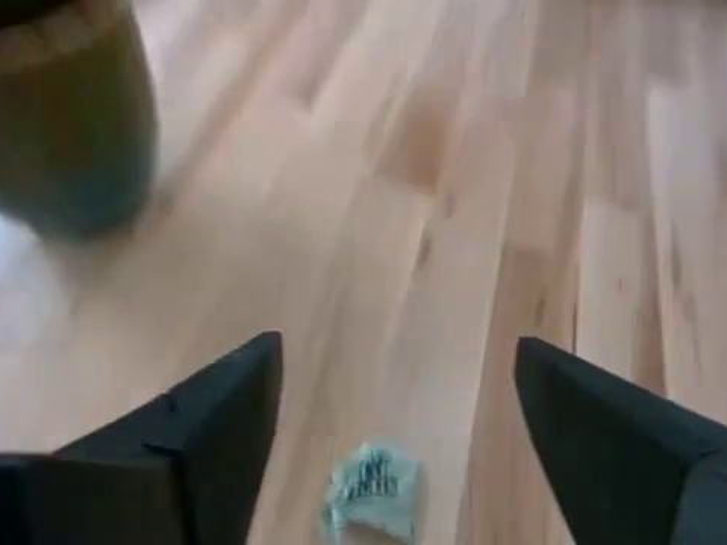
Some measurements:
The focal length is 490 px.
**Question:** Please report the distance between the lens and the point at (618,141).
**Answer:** ~33.5cm

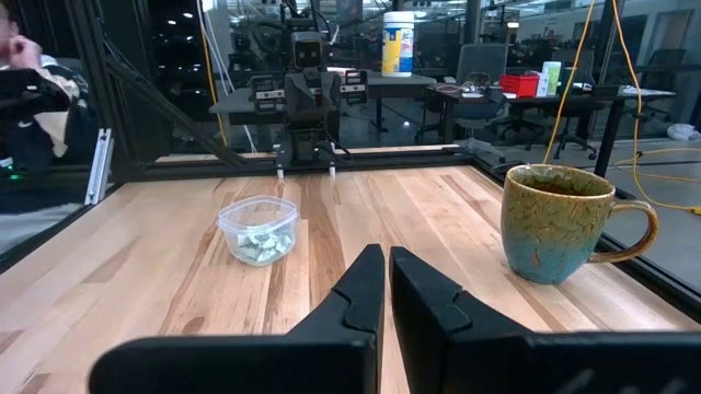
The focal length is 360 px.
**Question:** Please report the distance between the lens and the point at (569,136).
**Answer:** ~350.4cm

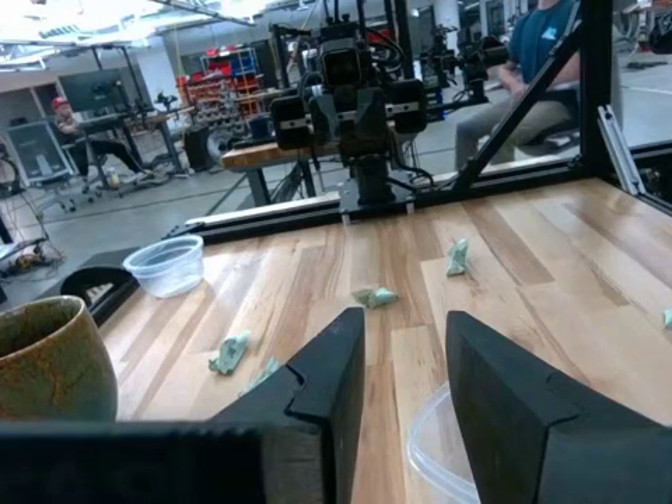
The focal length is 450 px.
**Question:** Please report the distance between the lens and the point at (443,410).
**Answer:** ~32.7cm

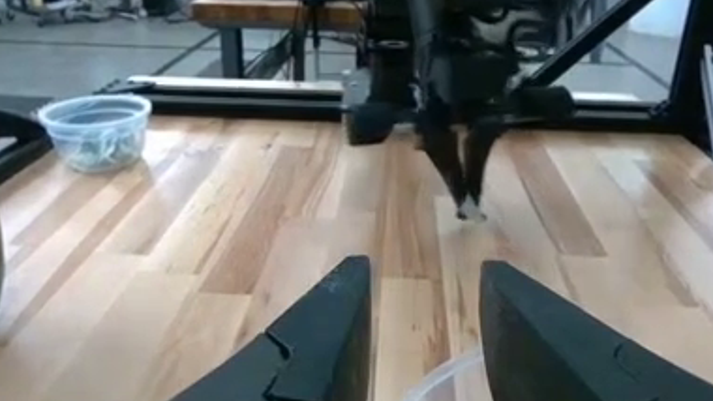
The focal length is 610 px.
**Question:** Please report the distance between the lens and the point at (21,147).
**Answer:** ~62.6cm

